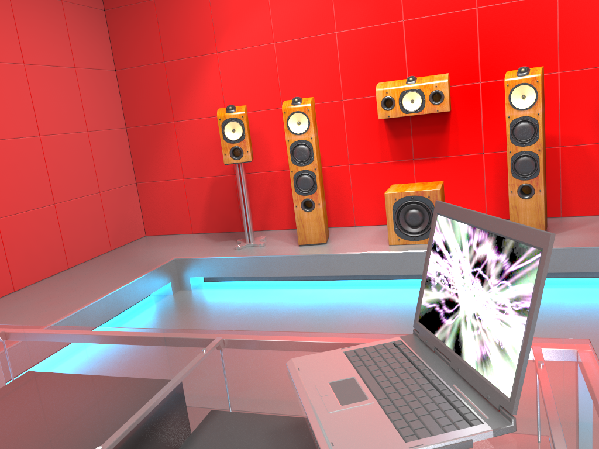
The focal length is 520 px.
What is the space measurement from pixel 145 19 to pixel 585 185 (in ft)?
12.0

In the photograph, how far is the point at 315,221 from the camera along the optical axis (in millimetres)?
3703

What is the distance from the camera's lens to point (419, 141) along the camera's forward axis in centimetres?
388

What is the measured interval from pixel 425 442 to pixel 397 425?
54mm

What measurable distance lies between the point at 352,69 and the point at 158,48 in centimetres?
168

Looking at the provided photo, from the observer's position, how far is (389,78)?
3838mm

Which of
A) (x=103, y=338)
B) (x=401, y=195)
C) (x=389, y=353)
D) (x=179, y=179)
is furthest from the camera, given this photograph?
(x=179, y=179)

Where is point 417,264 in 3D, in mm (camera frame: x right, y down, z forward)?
(747, 254, 3288)

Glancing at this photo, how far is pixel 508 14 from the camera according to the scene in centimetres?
351

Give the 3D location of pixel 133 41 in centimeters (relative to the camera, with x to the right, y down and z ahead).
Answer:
(-142, -156, 443)

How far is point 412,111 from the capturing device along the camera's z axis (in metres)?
3.61

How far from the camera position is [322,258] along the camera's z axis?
3.48m

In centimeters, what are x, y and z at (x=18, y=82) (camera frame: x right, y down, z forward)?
(-194, -98, 357)

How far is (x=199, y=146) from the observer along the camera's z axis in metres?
4.46

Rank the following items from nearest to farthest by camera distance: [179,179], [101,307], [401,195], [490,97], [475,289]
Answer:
[475,289], [101,307], [401,195], [490,97], [179,179]

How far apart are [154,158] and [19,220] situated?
4.52 ft

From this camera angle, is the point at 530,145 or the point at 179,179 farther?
the point at 179,179

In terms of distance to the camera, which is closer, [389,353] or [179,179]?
[389,353]

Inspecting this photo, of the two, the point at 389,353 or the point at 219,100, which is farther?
the point at 219,100

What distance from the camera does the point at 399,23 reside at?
147 inches

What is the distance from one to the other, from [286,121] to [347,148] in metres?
0.68

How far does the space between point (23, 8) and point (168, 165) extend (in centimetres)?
158

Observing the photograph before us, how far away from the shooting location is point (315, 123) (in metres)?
3.66
